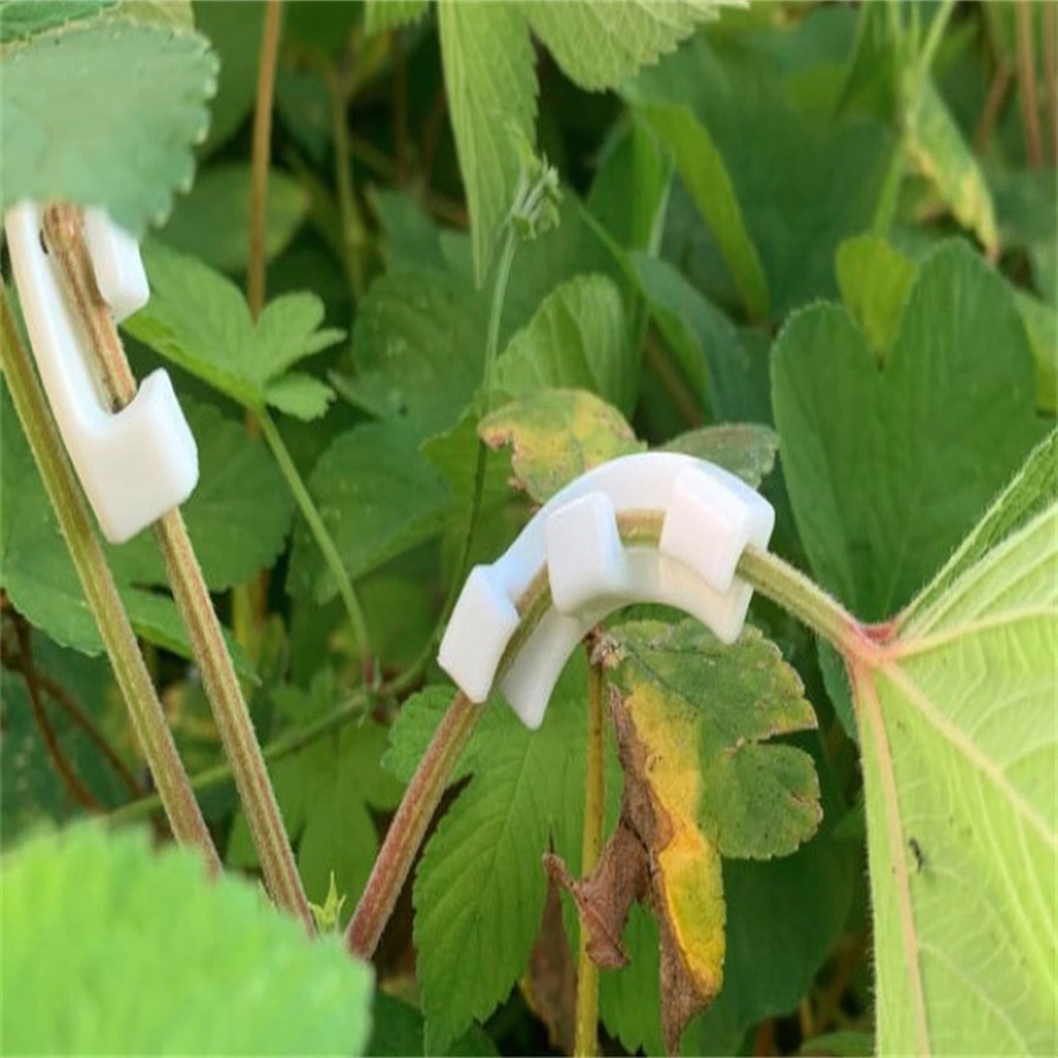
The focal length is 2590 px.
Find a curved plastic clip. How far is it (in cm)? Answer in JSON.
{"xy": [89, 430], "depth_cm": 27.5}
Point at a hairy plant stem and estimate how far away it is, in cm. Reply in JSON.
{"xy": [187, 587], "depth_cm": 28.4}
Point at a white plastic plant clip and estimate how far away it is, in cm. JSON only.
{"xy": [607, 569], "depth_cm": 28.4}
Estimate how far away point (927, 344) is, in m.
0.39
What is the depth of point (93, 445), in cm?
27.5
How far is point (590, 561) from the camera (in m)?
0.28
